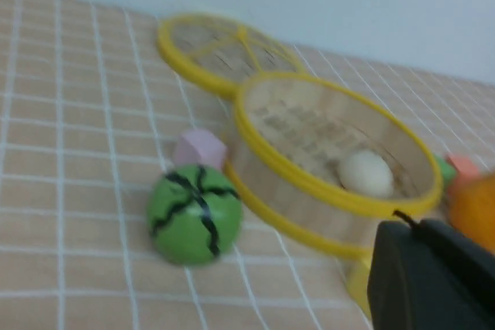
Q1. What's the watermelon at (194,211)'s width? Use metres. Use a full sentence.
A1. The breadth of the watermelon at (194,211) is about 0.070 metres.

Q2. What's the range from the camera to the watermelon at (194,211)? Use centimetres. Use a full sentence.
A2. The distance between the lens and the watermelon at (194,211) is 36.9 centimetres.

